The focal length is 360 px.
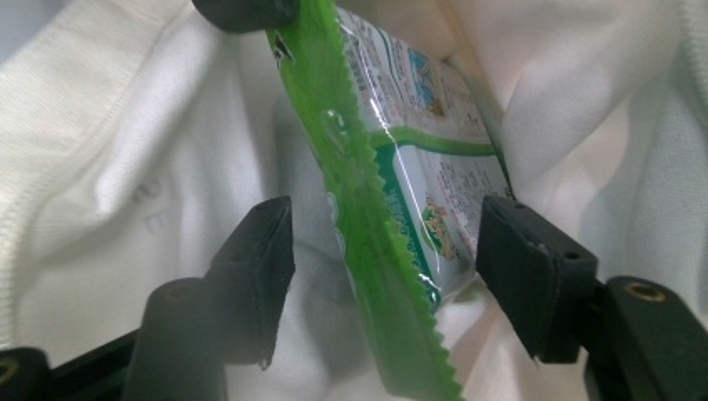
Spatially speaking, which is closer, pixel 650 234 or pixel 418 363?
pixel 418 363

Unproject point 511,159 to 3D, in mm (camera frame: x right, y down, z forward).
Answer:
(69, -18, 157)

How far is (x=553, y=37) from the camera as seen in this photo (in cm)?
13.7

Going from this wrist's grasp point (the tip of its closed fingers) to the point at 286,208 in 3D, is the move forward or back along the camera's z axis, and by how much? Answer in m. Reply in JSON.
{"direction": "back", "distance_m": 0.023}

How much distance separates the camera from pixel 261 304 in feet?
0.223

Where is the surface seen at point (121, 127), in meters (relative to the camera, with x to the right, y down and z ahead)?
(-0.062, -0.019, 0.096)

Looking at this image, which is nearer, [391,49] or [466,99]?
[391,49]

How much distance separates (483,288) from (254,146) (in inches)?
3.61

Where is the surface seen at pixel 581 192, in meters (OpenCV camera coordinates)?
(0.089, -0.003, 0.141)

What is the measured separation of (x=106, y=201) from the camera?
87 mm

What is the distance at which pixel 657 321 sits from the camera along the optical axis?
5.5cm

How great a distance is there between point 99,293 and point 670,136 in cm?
14.4

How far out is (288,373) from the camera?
100 mm

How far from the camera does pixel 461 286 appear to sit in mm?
93

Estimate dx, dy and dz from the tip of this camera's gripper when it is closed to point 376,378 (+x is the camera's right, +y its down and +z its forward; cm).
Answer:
(-0.1, 5.0, 0.3)

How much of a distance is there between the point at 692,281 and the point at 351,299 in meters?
0.094

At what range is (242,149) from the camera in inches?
4.74

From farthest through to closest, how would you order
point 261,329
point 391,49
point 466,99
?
point 466,99 > point 391,49 > point 261,329

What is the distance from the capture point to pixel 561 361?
71mm

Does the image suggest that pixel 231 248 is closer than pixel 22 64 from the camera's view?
Yes

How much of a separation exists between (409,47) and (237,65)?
2.54 inches

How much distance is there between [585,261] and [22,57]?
0.486ft

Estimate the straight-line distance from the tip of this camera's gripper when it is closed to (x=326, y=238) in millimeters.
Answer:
32

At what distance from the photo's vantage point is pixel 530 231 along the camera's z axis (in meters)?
0.076

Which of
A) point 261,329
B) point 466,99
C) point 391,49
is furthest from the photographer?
point 466,99

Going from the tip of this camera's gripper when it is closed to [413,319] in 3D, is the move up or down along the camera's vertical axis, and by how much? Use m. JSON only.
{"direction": "down", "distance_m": 0.018}
